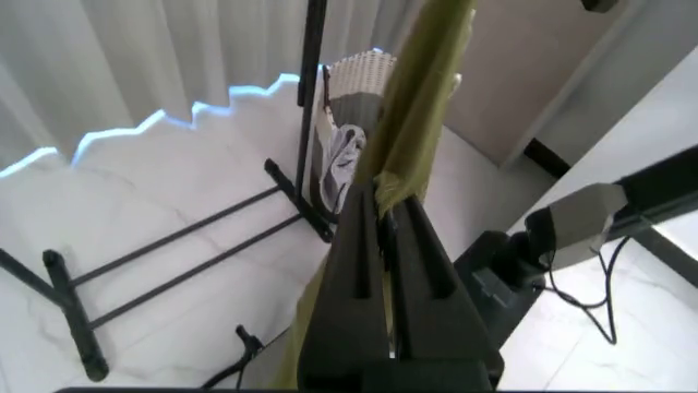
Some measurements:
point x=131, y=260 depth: 1052 millimetres
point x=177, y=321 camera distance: 979 millimetres
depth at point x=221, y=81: 1379 millimetres
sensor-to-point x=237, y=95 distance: 1539 millimetres
